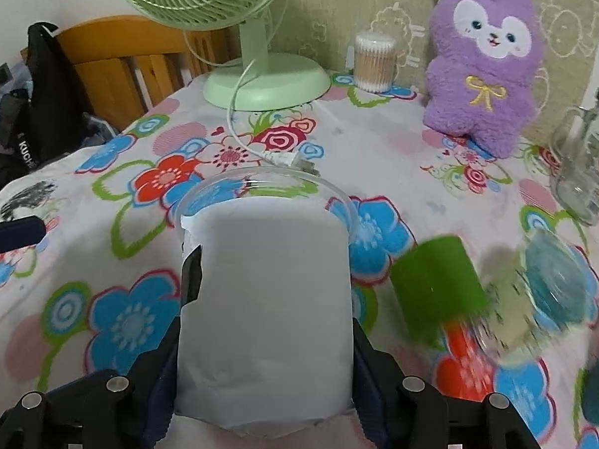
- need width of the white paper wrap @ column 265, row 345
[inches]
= 2.2
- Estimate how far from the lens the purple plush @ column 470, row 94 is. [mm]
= 233
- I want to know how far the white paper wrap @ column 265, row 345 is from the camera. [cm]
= 8.3
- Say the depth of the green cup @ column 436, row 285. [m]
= 0.139
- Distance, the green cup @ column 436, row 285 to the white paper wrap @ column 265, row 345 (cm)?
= 10.5
